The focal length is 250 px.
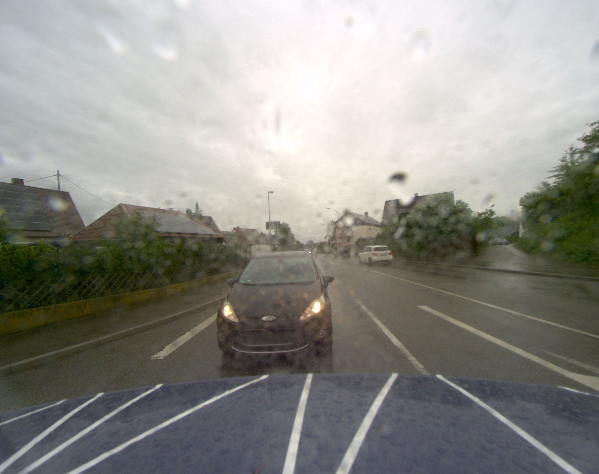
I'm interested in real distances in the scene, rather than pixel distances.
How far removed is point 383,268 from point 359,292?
10.2 metres

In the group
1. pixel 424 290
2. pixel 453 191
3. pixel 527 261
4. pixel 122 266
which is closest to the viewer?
pixel 122 266

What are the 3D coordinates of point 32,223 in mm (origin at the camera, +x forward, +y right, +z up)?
(22376, -22381, 1105)

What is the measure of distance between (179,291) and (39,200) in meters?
25.6

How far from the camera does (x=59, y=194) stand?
26.1m

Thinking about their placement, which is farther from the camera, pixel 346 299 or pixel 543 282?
pixel 543 282

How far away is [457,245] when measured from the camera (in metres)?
20.0

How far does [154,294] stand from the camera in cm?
777

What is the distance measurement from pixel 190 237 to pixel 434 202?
1910cm

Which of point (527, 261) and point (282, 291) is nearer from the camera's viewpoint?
point (282, 291)

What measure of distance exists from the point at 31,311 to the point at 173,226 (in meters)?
13.4

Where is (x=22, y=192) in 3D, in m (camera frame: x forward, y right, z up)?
(23.78, -24.52, 3.88)

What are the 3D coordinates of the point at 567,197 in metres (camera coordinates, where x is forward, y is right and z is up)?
(19.32, 21.64, 3.15)

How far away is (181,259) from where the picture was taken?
32.0 ft

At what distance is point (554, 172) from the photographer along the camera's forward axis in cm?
1725

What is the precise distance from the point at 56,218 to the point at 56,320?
25.3 m

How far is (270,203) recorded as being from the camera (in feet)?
93.7

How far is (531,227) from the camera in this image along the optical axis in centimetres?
2274

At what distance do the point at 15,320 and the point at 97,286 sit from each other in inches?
59.5

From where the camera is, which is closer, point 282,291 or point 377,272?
point 282,291

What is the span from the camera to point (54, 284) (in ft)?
19.7

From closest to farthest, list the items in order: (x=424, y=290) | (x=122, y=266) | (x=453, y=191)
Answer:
(x=122, y=266), (x=424, y=290), (x=453, y=191)

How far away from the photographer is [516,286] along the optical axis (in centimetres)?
861
